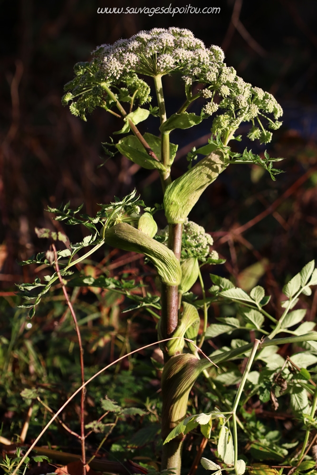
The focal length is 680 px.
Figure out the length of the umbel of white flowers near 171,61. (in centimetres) 17.5
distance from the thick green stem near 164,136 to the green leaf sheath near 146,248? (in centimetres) 10.5
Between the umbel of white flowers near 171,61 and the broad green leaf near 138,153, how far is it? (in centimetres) 9.1
